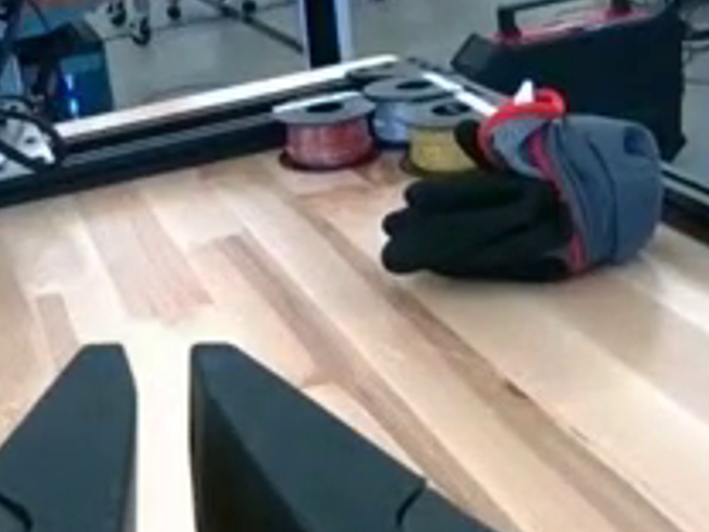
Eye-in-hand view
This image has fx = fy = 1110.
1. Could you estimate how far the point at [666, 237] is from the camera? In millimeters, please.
590 millimeters
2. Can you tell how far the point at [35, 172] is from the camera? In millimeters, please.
735 millimeters
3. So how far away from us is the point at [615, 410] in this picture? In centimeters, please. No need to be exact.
45 centimeters
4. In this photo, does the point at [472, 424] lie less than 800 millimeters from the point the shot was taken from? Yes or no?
yes
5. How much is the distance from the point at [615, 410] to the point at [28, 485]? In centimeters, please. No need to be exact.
39 centimeters
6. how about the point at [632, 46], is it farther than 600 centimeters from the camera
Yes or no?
no
